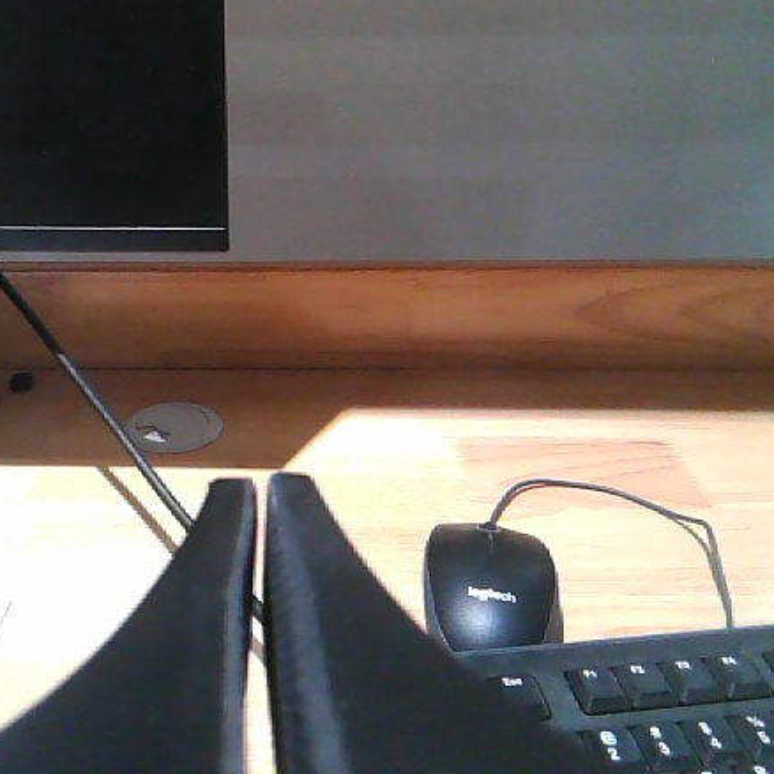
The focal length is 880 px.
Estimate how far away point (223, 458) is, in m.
0.557
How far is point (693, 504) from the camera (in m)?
0.496
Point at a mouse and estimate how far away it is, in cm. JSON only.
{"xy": [492, 589], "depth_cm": 39.6}
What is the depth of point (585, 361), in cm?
67.7
